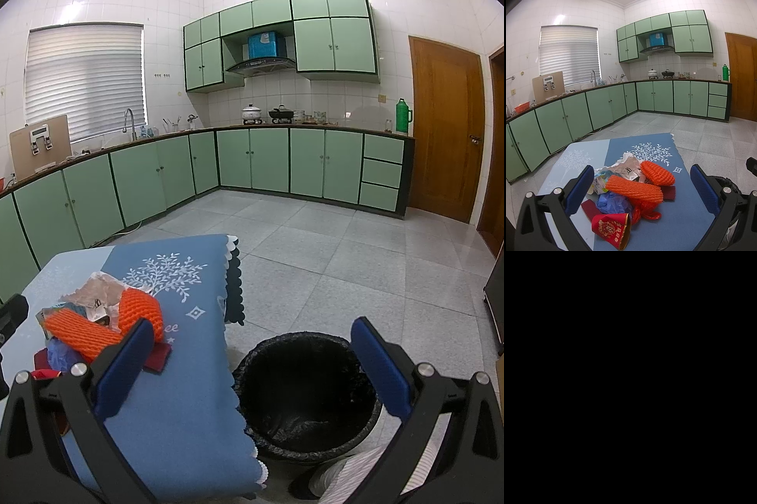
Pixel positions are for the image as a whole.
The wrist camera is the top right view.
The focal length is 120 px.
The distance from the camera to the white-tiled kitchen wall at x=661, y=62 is 2.60 m.
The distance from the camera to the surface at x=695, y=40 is 1.59 m.
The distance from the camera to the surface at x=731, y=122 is 1.69 m.
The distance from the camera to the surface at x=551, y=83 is 1.46 m.
